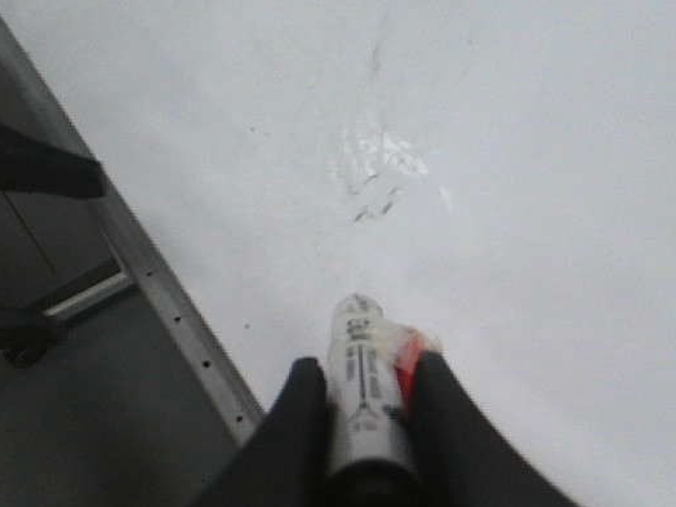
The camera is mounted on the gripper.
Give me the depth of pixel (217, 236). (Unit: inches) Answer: 12.1 in
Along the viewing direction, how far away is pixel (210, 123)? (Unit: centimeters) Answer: 31.8 cm
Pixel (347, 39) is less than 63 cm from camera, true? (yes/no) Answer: yes
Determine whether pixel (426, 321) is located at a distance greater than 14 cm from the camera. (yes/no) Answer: yes
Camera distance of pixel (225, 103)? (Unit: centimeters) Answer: 31.3 cm
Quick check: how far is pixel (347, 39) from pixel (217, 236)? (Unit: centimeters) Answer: 11.1 cm
